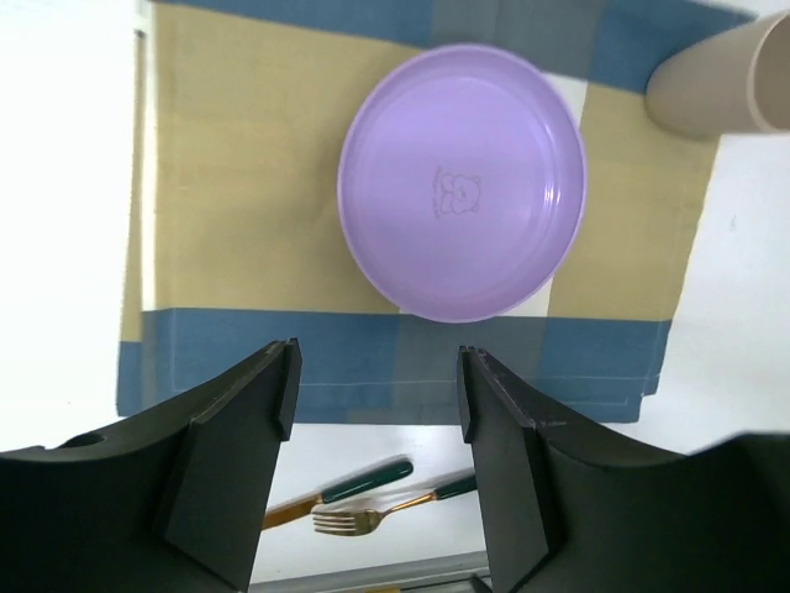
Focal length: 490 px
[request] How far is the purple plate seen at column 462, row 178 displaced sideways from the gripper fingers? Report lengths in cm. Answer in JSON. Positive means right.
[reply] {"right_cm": 5.6}
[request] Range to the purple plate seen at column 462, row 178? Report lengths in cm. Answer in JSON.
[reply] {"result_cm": 37.5}
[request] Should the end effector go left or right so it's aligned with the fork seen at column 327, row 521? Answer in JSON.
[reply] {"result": "left"}
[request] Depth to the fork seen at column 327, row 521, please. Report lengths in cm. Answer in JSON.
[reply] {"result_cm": 41.2}
